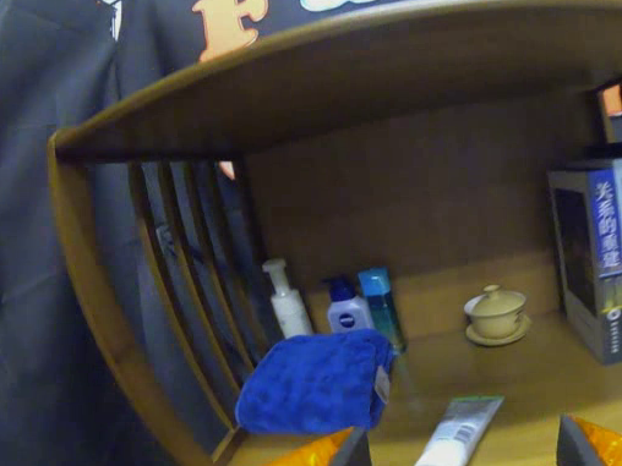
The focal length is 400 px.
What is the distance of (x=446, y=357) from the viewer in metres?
0.505

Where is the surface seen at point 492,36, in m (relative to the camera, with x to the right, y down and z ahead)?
(0.122, -0.182, 0.256)

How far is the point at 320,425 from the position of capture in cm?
38.8

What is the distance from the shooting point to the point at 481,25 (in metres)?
0.233

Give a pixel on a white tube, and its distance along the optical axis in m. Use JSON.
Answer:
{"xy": [456, 442], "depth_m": 0.278}

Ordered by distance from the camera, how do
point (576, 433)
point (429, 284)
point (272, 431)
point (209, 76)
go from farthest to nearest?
1. point (429, 284)
2. point (272, 431)
3. point (209, 76)
4. point (576, 433)

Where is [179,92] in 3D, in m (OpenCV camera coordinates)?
(-0.115, -0.126, 0.293)

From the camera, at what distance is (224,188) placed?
2.175ft

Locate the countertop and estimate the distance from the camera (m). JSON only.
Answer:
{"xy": [595, 403], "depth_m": 0.284}

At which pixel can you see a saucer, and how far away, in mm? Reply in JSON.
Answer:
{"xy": [516, 335], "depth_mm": 479}

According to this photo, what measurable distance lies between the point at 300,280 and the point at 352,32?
495mm

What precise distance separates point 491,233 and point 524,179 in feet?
0.350

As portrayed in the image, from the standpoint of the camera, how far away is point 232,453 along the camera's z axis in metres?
0.416

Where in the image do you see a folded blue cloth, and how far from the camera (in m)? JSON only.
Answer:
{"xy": [316, 380], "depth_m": 0.441}

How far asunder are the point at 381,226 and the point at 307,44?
39.9 cm

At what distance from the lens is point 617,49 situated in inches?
10.05

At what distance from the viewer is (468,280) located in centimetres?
57.5

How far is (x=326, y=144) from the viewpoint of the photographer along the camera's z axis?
61.8cm

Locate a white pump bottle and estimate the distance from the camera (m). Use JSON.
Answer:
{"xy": [288, 300], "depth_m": 0.624}

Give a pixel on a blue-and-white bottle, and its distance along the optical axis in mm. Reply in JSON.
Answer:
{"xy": [347, 306], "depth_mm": 584}

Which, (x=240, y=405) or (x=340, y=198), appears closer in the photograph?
(x=240, y=405)

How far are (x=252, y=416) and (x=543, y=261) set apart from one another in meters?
0.482

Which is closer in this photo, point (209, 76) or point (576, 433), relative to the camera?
point (576, 433)
